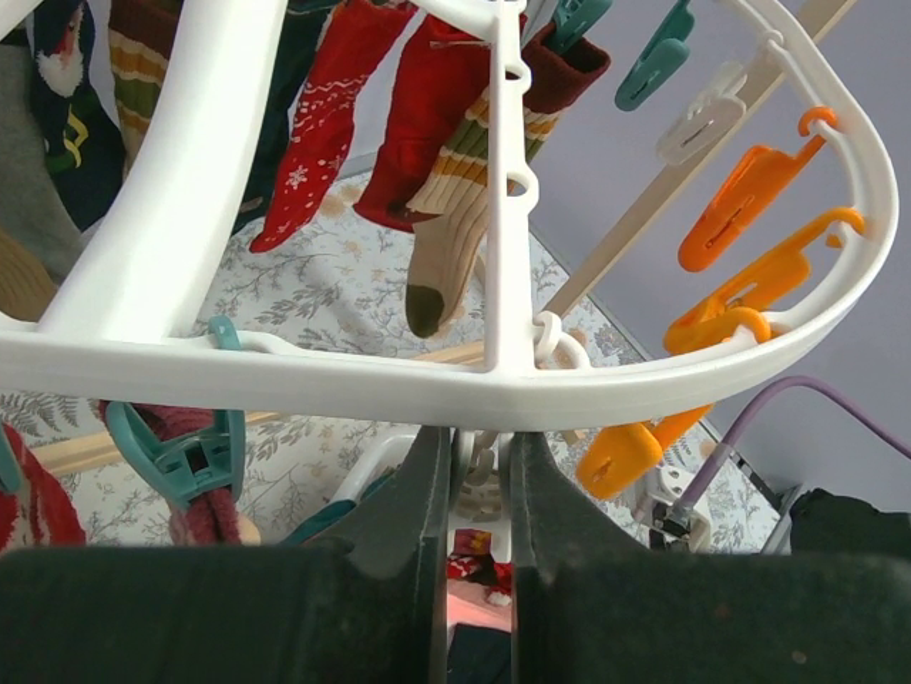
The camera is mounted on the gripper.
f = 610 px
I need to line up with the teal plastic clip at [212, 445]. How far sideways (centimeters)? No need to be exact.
6 centimeters to the left
